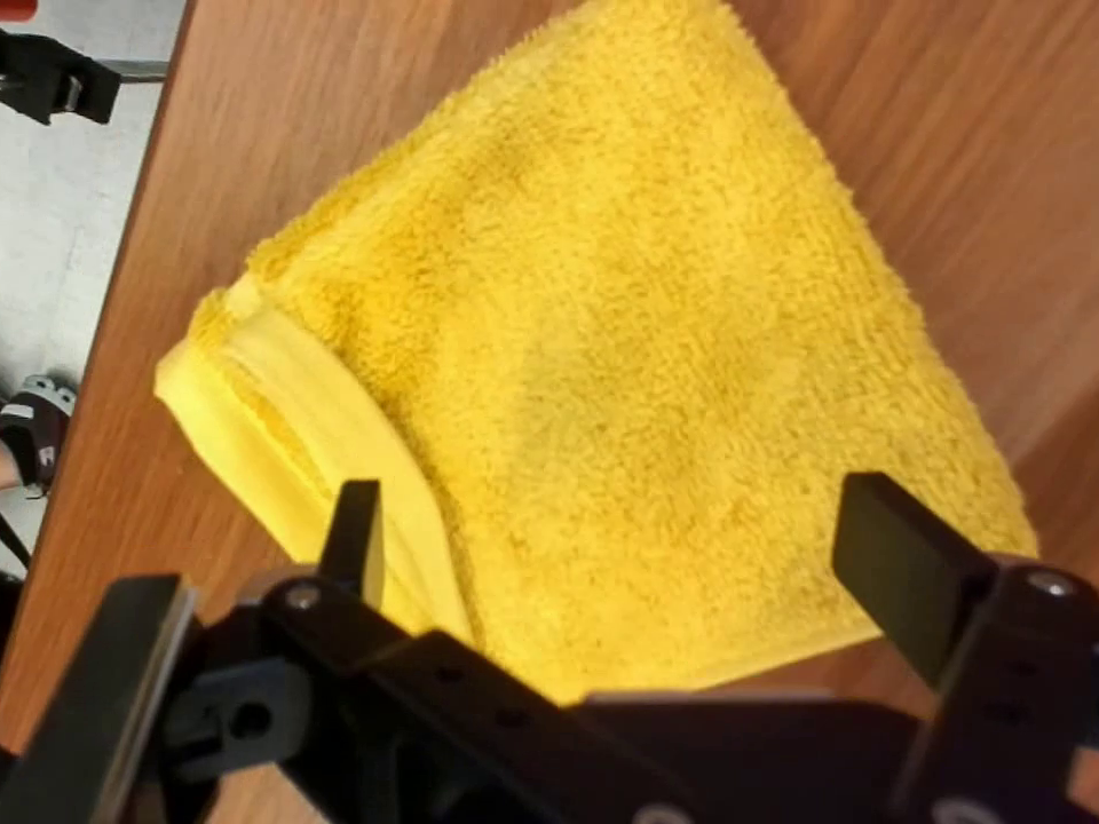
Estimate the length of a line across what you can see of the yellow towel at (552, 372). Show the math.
Physical size ≈ 17.7 cm
Edge pixels: (403, 137), (745, 677)
Size in pixels = √((745 - 403)² + (677 - 137)²) = 639 px
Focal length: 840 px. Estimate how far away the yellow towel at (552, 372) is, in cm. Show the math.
Depth = focal length × physical size / size in pixels = 840 × 17.7 / 639 = 23.3 cm
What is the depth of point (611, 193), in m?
0.21
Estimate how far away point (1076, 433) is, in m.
0.23
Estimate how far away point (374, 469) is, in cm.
22.6
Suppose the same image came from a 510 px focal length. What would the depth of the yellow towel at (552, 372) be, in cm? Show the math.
Depth = focal length × physical size / size in pixels = 510 × 17.7 / 639 = 14.1 cm
